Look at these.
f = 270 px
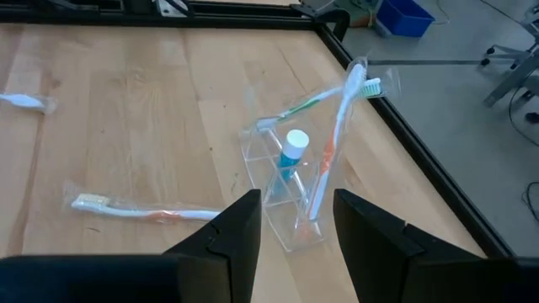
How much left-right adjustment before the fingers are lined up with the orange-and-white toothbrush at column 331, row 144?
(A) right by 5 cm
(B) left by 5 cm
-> A
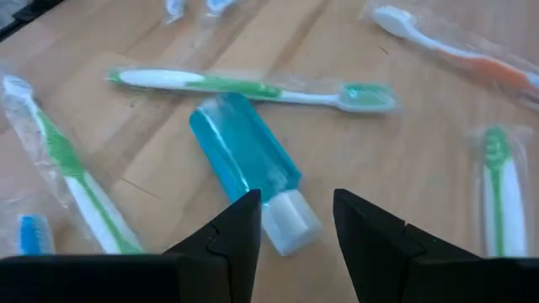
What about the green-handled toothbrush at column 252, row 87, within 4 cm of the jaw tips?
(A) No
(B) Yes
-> A
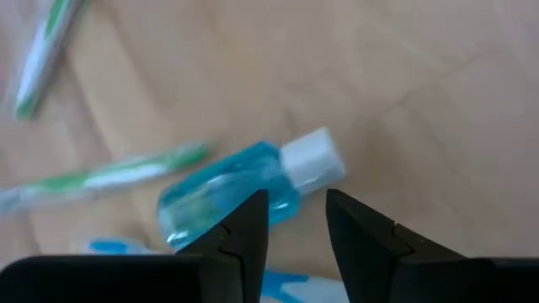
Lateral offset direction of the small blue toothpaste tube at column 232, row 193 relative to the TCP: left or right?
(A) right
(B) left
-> B
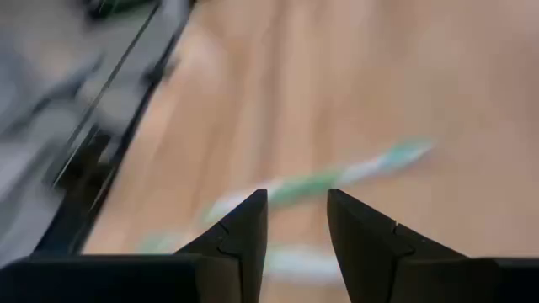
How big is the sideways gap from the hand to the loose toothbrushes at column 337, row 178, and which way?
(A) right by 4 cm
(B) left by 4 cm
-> A
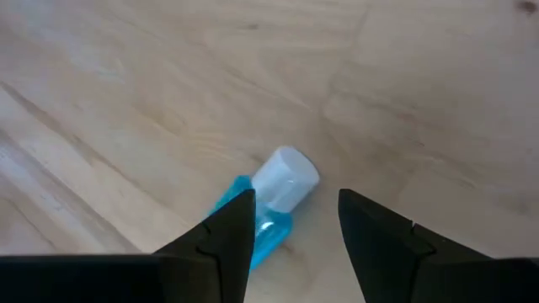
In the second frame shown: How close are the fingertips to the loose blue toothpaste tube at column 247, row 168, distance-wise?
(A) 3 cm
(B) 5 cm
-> A
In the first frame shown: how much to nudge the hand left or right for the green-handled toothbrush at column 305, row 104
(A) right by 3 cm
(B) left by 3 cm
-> A
